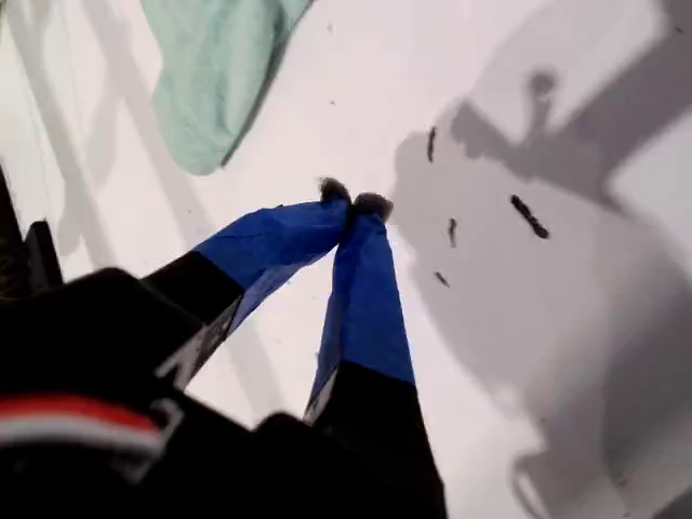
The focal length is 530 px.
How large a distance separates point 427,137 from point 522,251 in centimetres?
5.4

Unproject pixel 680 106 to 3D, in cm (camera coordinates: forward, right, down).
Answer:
(13.2, 8.4, -3.8)

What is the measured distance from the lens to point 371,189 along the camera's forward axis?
21.7cm

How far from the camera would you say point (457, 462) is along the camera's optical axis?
0.204 m

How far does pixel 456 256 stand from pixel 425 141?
0.143 ft

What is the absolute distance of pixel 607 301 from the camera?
0.500ft

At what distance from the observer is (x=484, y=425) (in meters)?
0.191

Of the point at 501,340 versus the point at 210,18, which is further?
the point at 210,18

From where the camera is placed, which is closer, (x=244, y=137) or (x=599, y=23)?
(x=599, y=23)

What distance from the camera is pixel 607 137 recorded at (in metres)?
0.146

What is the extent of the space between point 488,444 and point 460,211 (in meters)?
0.084

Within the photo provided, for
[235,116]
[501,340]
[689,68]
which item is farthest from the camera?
[235,116]

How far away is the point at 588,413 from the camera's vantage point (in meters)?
0.161

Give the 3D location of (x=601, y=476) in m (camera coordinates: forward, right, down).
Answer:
(0.161, 0.078, 0.065)

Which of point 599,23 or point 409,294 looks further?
point 409,294

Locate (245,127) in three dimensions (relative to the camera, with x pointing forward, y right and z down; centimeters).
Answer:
(28.2, -5.1, -7.0)

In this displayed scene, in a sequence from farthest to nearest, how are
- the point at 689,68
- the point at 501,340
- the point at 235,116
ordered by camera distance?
1. the point at 235,116
2. the point at 501,340
3. the point at 689,68

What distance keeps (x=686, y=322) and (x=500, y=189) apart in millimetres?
64

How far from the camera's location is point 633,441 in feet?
0.499

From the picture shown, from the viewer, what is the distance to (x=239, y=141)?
288 mm

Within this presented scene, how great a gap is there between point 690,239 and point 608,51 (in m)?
0.054

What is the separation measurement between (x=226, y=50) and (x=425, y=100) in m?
0.126

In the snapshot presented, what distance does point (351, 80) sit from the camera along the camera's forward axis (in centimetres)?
21.7
